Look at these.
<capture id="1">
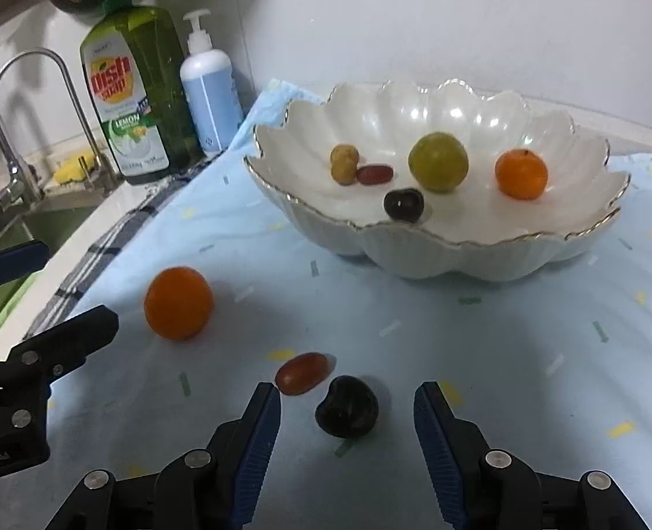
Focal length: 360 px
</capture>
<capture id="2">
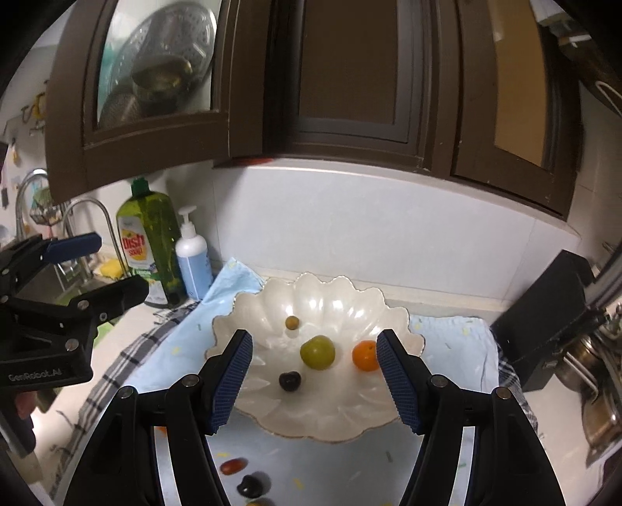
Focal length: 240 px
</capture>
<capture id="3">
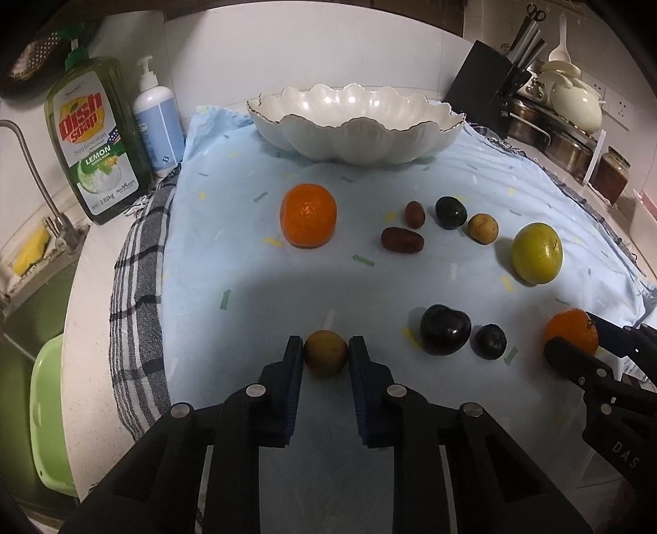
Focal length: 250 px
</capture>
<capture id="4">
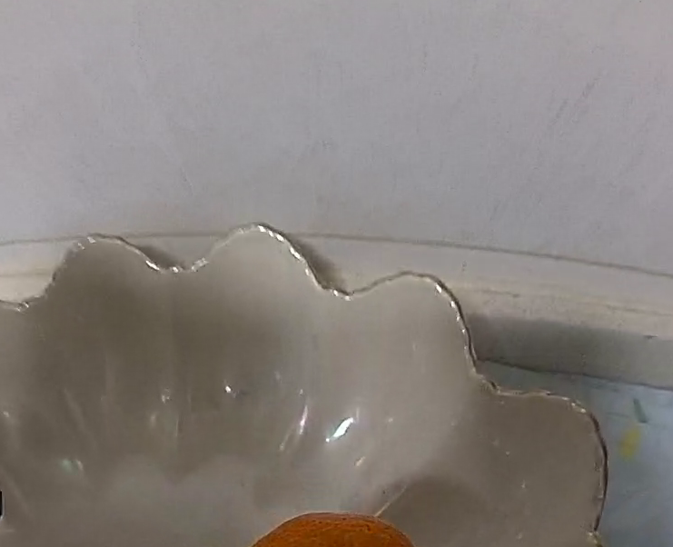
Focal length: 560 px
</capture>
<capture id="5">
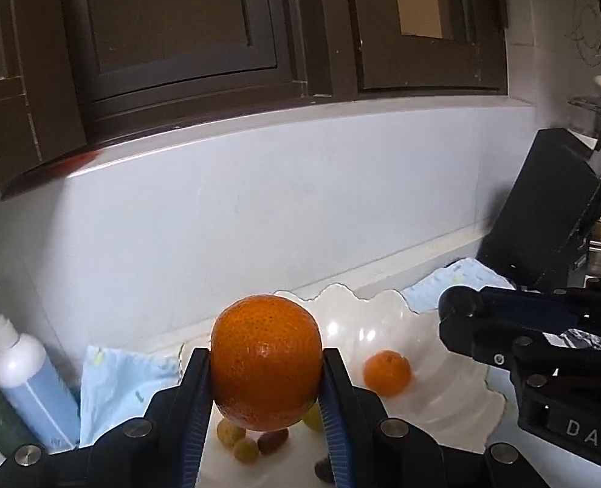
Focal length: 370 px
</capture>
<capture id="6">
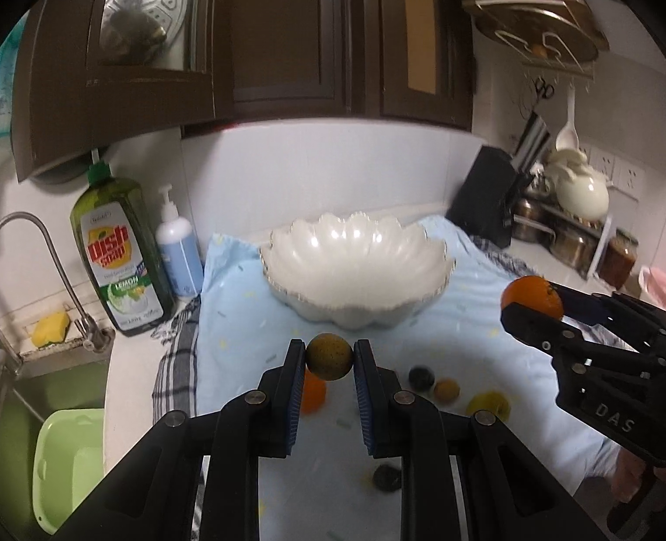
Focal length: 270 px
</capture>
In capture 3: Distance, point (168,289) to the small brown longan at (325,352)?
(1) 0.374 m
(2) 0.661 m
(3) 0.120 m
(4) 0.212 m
(3) 0.120 m
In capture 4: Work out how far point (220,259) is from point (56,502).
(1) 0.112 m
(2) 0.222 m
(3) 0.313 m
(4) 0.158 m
(1) 0.112 m
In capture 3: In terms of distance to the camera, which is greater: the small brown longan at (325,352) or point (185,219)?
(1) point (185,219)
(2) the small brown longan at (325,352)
(1) point (185,219)
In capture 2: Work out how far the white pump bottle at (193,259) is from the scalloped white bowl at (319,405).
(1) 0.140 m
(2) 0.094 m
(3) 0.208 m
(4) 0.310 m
(4) 0.310 m
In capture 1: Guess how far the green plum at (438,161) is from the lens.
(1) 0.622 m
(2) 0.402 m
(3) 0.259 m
(3) 0.259 m
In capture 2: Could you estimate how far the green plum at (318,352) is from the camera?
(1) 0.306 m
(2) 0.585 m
(1) 0.306 m
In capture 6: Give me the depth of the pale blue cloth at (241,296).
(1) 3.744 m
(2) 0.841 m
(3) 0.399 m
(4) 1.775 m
(3) 0.399 m
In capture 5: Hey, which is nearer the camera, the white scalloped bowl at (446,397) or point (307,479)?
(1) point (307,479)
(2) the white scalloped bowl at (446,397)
(1) point (307,479)
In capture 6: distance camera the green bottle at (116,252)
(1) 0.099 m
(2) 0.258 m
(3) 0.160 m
(2) 0.258 m
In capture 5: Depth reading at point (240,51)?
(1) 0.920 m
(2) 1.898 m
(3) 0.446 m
(3) 0.446 m
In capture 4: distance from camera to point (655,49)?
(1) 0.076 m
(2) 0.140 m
(2) 0.140 m
